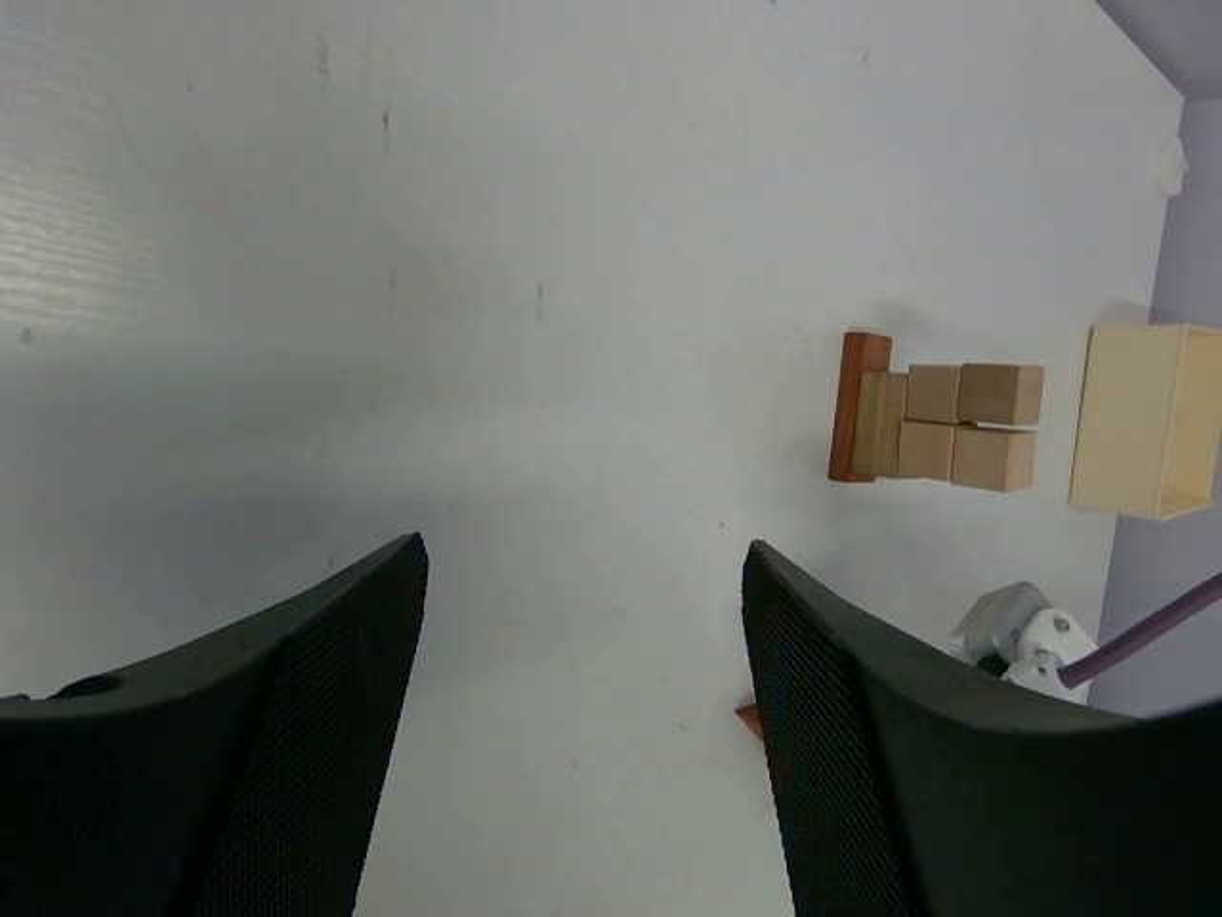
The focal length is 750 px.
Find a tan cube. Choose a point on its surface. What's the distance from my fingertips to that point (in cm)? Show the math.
Where the fingertips would meet: pixel (578, 552), depth ~ 14.9 cm
Tan cube: pixel (995, 459), depth ~ 37.5 cm
Forward = object depth - fingertip depth = 37.5 - 14.9 = 22.6 cm
Right of the fingertips ~ 20.1 cm
Down from the fingertips ~ -2.0 cm
Distance = sqrt(forward**2 + right**2 + down**2) = sqrt(22.6**2 + 20.1**2 + (-2.0)**2) = 30.3 cm
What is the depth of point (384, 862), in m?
0.304
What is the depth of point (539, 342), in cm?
31.7
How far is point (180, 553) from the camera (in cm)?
24.4
